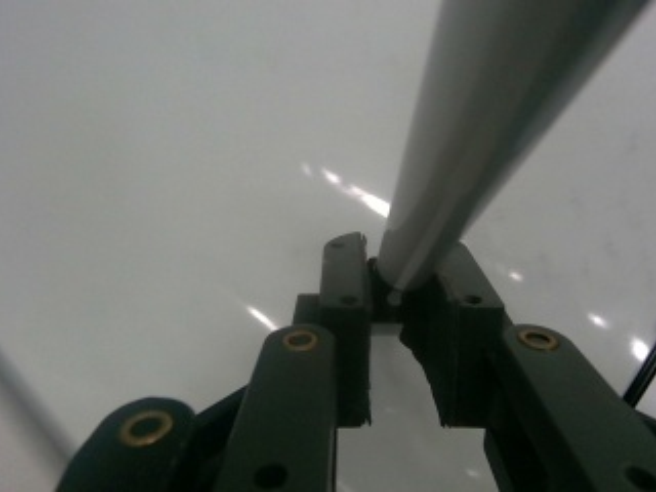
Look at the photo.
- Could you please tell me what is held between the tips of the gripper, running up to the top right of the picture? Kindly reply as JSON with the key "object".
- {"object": "smooth grey cylindrical rod"}
- Give me the depth of the spot at (109, 76).
- 8 in
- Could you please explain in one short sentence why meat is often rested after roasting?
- Resting lets the juices settle back through the meat, so less runs out when it is carved.
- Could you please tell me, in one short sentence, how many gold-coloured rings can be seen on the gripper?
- There are three gold-coloured rings on the gripper.
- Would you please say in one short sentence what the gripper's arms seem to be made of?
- The gripper's arms seem to be made of dark plastic.
